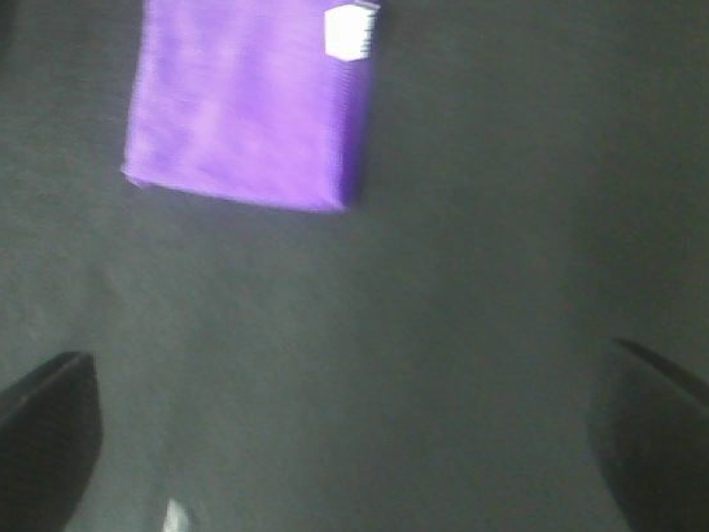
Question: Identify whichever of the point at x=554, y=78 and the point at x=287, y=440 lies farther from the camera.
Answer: the point at x=287, y=440

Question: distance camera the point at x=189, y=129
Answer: The camera is 42.6 cm from the point at x=189, y=129.

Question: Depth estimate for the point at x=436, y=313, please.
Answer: I'd estimate 37.0 cm.

